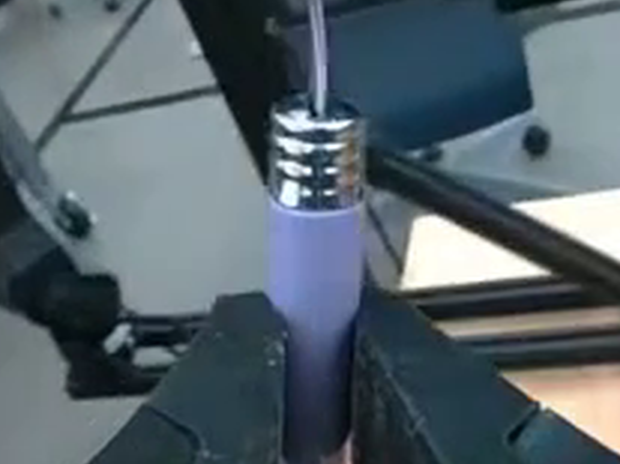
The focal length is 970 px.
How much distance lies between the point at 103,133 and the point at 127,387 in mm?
2538

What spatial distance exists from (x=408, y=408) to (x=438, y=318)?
68.3 centimetres

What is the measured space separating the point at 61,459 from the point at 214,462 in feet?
6.878

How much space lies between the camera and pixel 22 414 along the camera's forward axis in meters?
2.197

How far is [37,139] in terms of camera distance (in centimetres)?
339.2

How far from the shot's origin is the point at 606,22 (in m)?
2.621

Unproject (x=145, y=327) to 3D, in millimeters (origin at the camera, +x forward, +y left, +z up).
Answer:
(834, 143, -82)

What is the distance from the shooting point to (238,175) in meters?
2.724

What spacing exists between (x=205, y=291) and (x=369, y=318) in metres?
2.258

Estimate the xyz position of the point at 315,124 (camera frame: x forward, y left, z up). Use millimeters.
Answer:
(94, 0, 11)

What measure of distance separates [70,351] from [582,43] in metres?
2.084

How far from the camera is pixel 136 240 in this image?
2.633 m

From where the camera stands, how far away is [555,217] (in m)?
0.806

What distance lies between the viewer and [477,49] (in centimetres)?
170.6

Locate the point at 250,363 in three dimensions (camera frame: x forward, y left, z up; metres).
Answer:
(0.085, 0.005, -0.011)

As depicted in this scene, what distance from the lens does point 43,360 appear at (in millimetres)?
2335

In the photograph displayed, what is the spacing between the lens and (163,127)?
312.7cm

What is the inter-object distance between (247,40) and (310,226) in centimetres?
48.9
